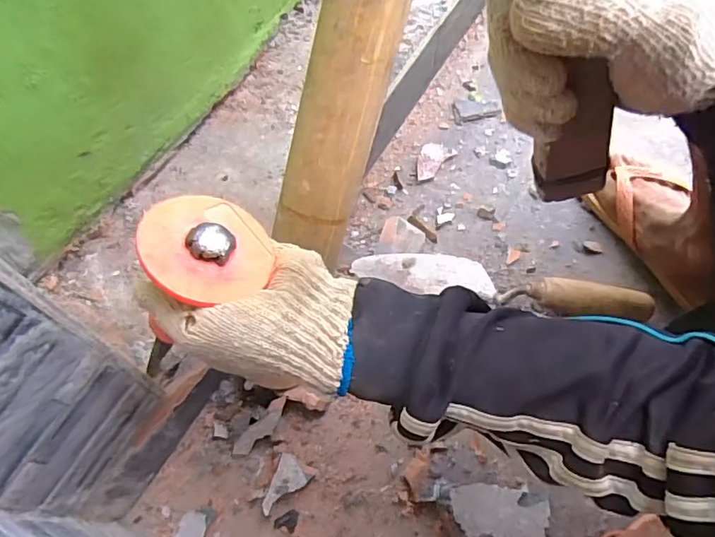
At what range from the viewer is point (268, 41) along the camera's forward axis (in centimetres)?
58.0

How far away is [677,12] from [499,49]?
0.07 meters

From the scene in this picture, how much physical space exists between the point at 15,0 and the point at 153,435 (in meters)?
0.31

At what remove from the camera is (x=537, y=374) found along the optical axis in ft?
0.91

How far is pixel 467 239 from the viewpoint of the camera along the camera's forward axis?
1.995 feet

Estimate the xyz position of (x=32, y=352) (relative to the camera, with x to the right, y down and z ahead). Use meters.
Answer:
(-0.151, 0.039, 0.254)

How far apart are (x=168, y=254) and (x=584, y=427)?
9.25 inches

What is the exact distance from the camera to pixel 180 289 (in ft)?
0.96

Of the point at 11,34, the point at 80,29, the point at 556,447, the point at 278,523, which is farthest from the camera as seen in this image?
the point at 278,523

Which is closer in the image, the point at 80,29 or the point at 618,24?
the point at 618,24

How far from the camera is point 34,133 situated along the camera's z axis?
0.38m

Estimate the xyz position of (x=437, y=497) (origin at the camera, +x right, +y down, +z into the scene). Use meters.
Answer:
(0.070, 0.199, 0.476)

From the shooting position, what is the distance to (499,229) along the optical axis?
2.021 feet

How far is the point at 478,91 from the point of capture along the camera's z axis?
70.1 centimetres

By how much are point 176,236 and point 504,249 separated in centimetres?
39.6

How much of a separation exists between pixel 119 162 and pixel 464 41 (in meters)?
0.49

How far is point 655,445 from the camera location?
263 mm

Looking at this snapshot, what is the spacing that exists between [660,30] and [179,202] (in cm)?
25.4

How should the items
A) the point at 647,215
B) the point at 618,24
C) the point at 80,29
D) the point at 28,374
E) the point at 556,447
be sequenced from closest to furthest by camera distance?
the point at 618,24, the point at 28,374, the point at 556,447, the point at 80,29, the point at 647,215

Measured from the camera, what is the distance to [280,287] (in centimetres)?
30.3

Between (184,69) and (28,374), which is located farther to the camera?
(184,69)

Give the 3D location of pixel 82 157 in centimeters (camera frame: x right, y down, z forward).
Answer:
(-21.4, -8.6, 42.8)
